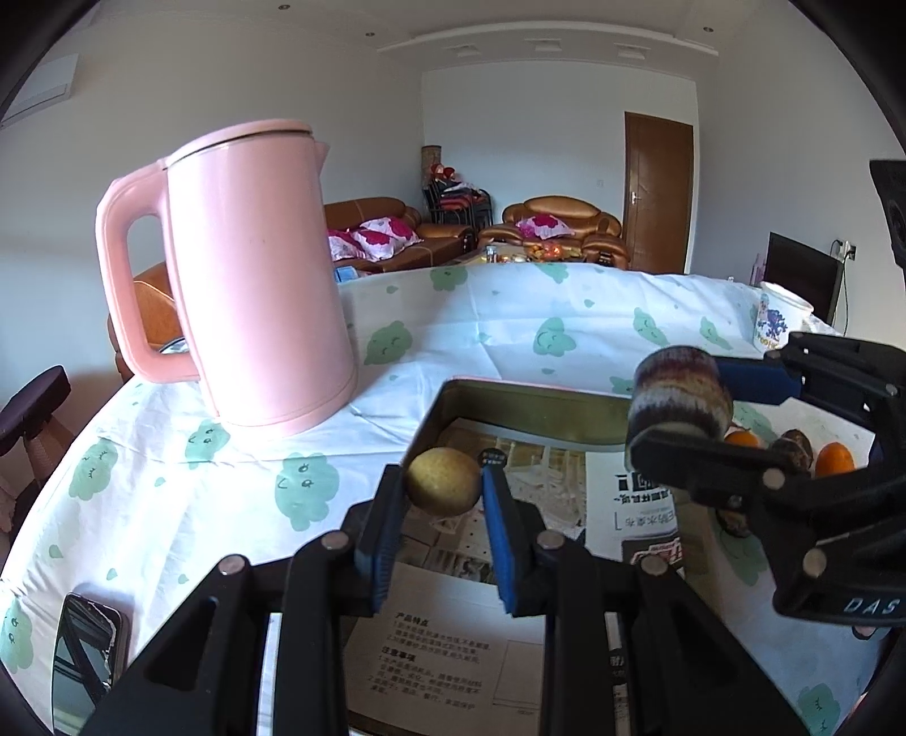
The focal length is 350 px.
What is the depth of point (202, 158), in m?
0.139
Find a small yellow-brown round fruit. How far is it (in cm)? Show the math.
Pixel: (441, 479)
Opposite edges: (443, 447), (443, 516)
Apparent size = 516 − 447 = 69 px
Physical size ≈ 2.4 cm
Distance from the camera = focal length × physical size ÷ apparent size = 350 × 2.4 ÷ 69 = 12.2 cm
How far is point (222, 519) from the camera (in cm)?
17.8
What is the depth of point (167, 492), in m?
0.190
